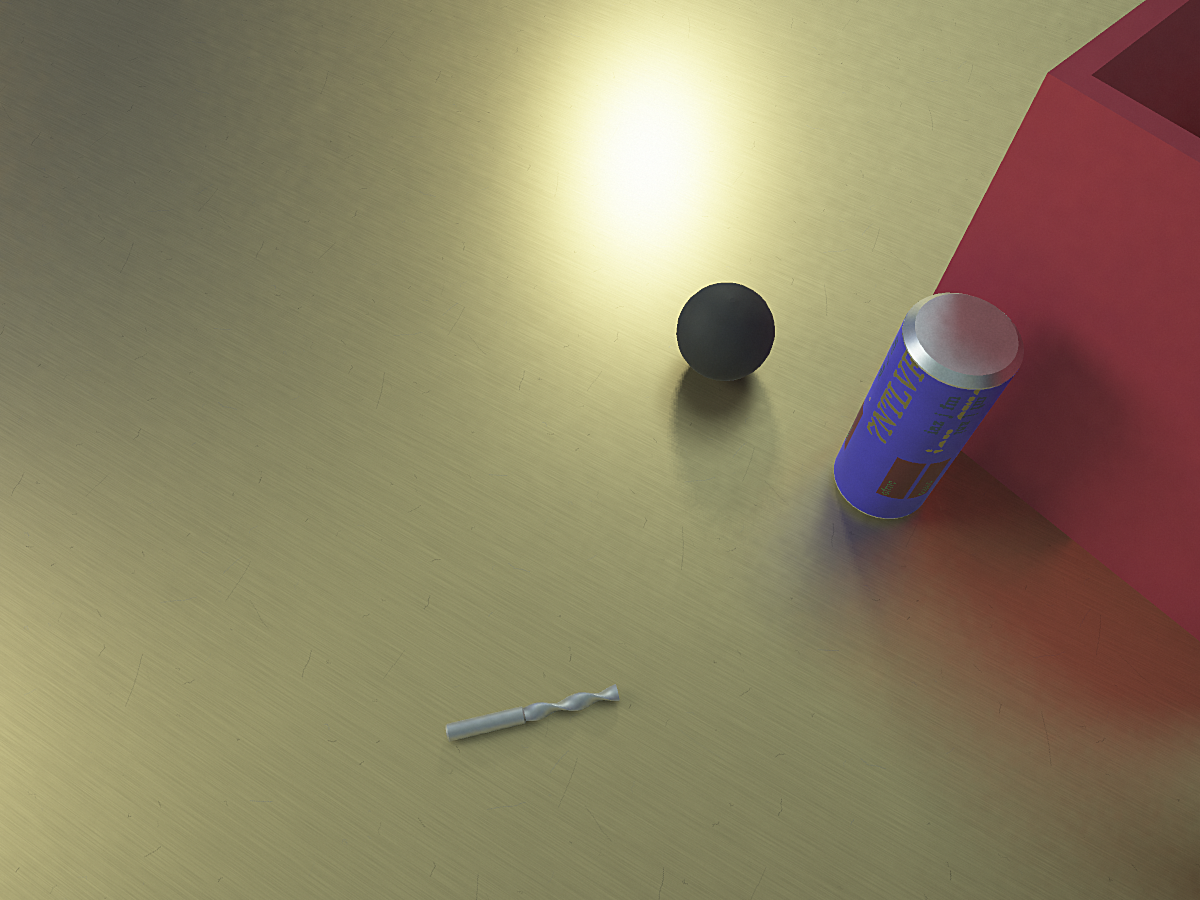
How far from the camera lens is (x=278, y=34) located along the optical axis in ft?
2.312

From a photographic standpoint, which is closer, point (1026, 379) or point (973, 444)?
point (1026, 379)

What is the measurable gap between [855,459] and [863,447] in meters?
0.014

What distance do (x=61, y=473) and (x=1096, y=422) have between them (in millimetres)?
541

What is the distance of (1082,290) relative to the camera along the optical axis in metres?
0.407

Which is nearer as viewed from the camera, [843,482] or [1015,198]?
[1015,198]

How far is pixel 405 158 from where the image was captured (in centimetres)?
64.0

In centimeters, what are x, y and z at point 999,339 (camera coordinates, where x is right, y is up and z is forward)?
(17.5, 4.8, 40.2)

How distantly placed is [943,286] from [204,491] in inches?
16.03

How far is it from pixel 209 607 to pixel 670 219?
0.371 metres

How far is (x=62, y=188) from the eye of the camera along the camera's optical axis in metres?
0.617

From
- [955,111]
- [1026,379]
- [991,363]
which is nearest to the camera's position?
[991,363]

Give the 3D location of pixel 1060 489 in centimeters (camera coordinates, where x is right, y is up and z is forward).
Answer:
(24.4, -2.1, 48.8)

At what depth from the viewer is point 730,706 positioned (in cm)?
45.2

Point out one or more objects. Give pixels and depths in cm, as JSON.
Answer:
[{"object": "can", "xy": [926, 402], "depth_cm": 41.0}]

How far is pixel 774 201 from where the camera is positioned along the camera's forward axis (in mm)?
628

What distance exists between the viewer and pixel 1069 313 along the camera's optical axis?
1.374 ft

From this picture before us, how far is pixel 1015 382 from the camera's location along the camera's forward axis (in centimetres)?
46.8
